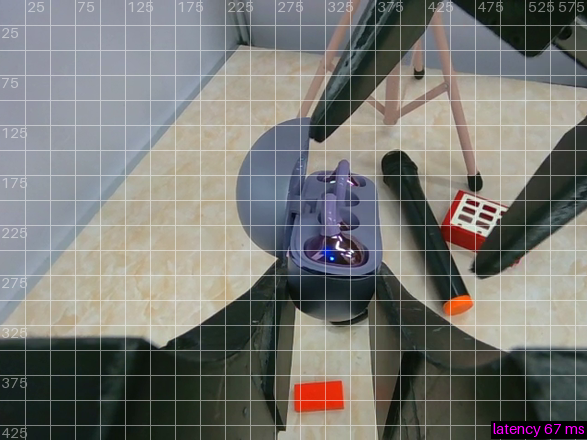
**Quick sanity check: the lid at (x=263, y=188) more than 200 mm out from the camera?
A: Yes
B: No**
B

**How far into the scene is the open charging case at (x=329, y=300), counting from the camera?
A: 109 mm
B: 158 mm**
A

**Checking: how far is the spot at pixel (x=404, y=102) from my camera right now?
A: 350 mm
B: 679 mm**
B

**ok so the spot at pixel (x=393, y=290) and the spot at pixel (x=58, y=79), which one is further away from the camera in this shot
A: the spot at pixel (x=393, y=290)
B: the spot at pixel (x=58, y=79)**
B

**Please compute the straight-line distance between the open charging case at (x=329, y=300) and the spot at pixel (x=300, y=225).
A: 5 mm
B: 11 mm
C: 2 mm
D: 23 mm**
D

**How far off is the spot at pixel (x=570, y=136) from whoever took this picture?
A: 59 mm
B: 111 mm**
B

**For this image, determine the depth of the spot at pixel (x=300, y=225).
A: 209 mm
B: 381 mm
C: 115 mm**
C

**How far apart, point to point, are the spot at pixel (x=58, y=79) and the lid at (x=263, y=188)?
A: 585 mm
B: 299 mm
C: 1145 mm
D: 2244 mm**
A

